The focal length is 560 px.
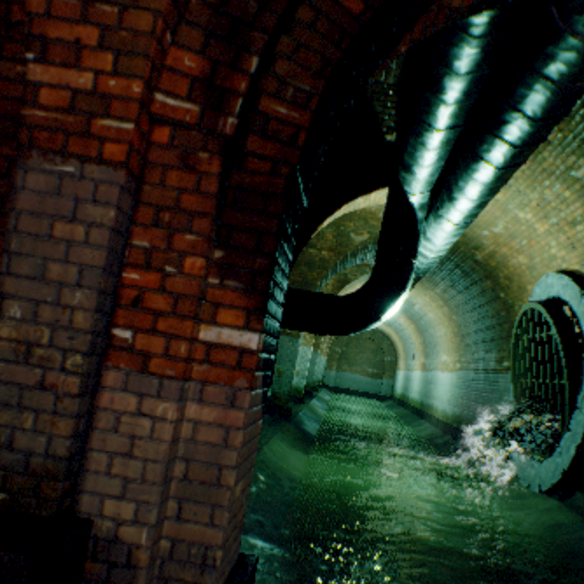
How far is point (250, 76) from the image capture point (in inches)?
105

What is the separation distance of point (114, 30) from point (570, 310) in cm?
716

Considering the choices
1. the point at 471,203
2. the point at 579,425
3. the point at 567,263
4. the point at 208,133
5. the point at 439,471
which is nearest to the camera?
the point at 208,133

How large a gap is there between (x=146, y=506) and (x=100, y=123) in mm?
1679

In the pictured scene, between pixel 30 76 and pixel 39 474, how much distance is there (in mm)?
1719

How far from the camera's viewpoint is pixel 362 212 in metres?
11.0

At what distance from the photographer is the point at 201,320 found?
2689 mm

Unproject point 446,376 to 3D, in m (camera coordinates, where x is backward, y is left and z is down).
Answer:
(-18.06, -5.19, 2.86)

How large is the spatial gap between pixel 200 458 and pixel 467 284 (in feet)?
38.8

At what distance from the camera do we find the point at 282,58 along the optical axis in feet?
9.18

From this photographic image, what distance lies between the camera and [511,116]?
14.4ft

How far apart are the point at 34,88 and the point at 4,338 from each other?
42.8 inches

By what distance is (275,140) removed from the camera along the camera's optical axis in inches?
108

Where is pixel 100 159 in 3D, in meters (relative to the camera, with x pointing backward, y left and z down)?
(-2.57, 0.81, -0.55)

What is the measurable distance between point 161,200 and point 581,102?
4.76 metres

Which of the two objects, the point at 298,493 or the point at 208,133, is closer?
the point at 208,133

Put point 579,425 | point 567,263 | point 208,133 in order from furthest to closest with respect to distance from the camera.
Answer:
point 567,263
point 579,425
point 208,133

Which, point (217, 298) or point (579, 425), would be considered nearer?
point (217, 298)

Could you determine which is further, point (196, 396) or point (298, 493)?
point (298, 493)

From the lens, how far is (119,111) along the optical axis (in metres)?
2.58

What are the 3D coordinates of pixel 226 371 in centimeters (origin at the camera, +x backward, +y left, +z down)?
(-266, 30, 39)

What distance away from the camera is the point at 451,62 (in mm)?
4460

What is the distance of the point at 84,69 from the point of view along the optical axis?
2604mm
